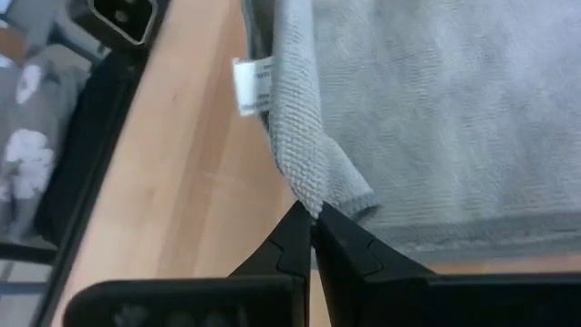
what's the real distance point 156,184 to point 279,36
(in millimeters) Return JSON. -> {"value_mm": 128}
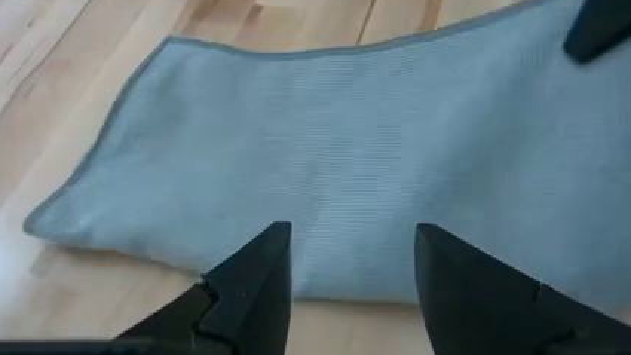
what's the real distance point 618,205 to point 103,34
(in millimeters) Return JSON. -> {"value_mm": 347}
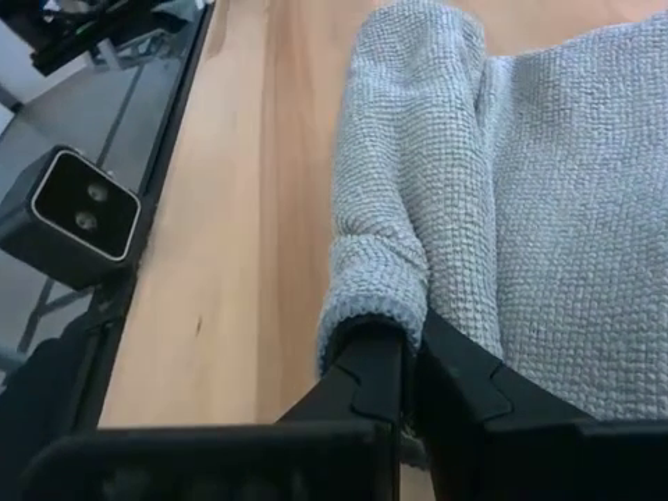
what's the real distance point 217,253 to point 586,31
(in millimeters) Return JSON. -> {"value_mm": 160}
